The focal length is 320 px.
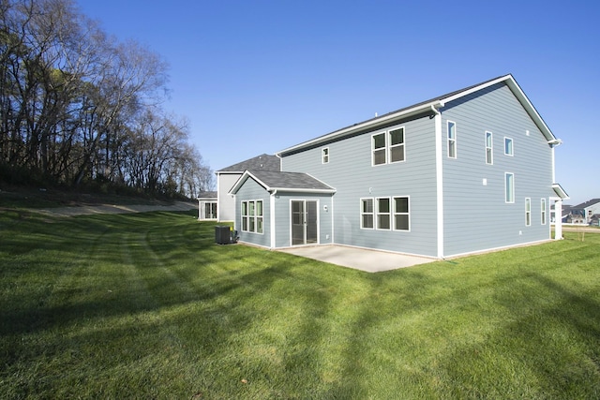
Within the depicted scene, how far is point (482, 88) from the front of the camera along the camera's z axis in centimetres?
1165

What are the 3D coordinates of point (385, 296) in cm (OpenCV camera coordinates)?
(159, 179, 587)

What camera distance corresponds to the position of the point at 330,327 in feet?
14.5

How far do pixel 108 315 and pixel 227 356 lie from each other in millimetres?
2430

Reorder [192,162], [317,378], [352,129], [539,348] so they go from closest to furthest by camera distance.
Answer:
[317,378]
[539,348]
[352,129]
[192,162]

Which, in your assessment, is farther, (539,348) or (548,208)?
(548,208)

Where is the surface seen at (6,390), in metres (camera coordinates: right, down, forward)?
(-2.58, 1.67, 2.77)

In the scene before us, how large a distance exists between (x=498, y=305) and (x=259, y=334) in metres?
4.03

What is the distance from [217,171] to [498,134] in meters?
21.8

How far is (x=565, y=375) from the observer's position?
3176 millimetres

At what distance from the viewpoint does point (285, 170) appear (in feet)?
61.3

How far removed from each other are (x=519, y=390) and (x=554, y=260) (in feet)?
27.6

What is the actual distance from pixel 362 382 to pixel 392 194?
918 cm

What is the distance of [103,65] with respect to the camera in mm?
28188

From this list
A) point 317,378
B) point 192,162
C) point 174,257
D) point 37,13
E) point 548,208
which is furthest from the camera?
point 192,162

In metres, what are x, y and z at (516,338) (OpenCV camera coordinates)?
(2.76, 1.77, 4.03)

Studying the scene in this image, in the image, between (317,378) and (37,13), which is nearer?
(317,378)

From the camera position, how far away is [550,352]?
364 centimetres

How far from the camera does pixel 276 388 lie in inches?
115

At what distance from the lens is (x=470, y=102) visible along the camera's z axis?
11.3 m

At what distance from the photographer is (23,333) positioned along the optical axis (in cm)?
397

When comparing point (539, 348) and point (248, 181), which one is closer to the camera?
point (539, 348)

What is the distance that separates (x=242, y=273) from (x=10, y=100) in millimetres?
28487
